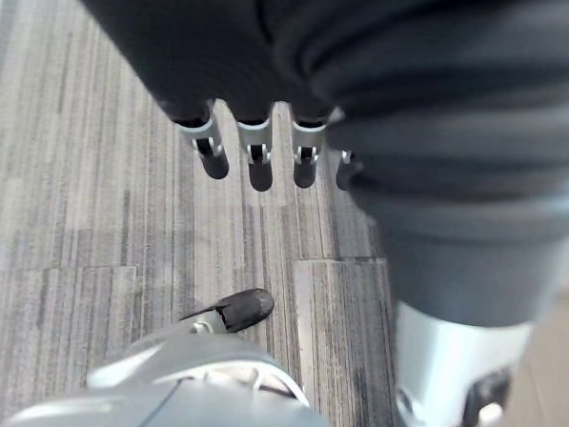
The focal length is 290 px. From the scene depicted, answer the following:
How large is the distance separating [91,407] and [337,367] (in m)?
0.49

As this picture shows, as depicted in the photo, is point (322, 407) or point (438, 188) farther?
point (322, 407)

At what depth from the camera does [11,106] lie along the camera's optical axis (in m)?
0.55

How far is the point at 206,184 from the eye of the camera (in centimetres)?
59.7

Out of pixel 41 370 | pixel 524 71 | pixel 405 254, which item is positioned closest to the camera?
pixel 524 71

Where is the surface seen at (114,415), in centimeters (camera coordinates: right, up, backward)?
(-8.2, -9.8, -14.0)

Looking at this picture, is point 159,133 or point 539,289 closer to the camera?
point 539,289

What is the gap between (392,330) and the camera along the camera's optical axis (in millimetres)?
590

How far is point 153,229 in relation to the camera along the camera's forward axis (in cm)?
55.3

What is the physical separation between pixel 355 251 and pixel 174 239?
369 millimetres

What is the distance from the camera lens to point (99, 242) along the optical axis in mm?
523

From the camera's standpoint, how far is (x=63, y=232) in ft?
1.70

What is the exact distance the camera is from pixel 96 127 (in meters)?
0.58

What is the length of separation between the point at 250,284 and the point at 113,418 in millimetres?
427

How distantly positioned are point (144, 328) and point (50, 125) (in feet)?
1.36

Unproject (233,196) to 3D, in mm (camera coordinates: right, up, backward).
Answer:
(-103, 34, -602)

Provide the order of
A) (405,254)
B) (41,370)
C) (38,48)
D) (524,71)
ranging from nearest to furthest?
(524,71), (405,254), (41,370), (38,48)

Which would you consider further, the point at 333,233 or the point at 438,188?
the point at 333,233

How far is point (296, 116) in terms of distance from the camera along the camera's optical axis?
0.13 meters

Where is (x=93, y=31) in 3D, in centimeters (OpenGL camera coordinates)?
(-38.8, 37.0, -61.3)

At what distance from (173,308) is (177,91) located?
0.52 m

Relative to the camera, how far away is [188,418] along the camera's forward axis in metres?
0.14

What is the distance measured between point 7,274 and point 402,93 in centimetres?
65.8
